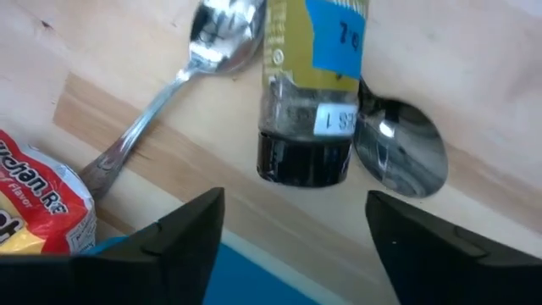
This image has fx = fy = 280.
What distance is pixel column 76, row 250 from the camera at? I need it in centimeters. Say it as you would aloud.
Fourteen centimetres

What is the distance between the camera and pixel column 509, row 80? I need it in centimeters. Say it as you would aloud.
Thirteen centimetres

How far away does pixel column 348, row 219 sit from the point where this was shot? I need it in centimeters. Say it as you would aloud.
Sixteen centimetres

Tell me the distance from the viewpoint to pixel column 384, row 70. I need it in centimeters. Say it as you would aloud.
Fourteen centimetres

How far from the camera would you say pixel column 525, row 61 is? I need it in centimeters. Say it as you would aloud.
Thirteen centimetres

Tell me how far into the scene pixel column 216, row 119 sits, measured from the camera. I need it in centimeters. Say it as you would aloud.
Sixteen centimetres

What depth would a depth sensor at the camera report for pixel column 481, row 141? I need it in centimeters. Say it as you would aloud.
Fourteen centimetres

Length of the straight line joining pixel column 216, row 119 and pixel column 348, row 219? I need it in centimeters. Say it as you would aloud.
Ten centimetres

